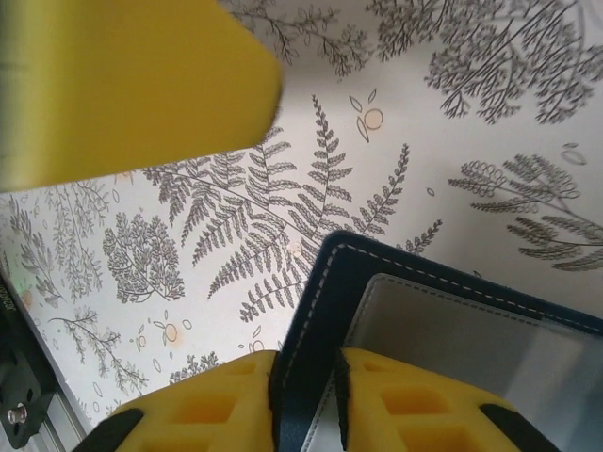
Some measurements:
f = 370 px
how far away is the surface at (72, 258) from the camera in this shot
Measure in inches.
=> 9.5
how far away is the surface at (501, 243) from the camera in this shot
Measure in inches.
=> 4.4
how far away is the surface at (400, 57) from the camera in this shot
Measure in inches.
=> 5.0
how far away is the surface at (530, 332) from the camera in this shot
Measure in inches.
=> 3.9
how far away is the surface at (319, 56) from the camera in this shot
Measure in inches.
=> 5.7
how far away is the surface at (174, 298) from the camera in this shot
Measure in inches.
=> 7.4
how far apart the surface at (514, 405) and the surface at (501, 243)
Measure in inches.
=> 1.8
